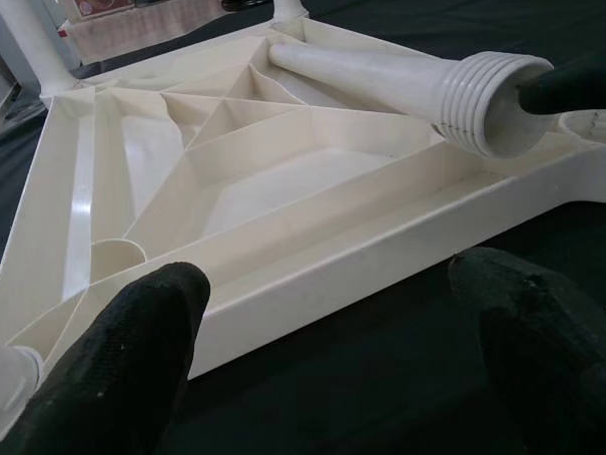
1. Which one is more in the foreground, point (289, 451) or point (271, 241)?
A) point (289, 451)
B) point (271, 241)
A
2. Judging by depth only, is point (370, 435) nearer to the viewer than point (274, 34)?
A) Yes
B) No
A
3. Please report the distance between the lens and point (378, 303).
A) 0.314m
B) 0.211m
B
4. By how much does the camera's distance to point (60, 82) exceed its distance to point (519, 238)?
A) 0.301m
B) 0.483m
A
5. Tell me the distance between point (274, 34) and point (289, 451).
A) 0.504m
B) 0.154m
C) 0.278m
A
6. Taking depth into account, what's the distance between point (378, 303) and point (370, 435)?
A) 0.126m
B) 0.064m
B
7. I'm wondering how far point (519, 238) is from point (271, 241).
A) 0.133m
B) 0.088m
C) 0.058m
A
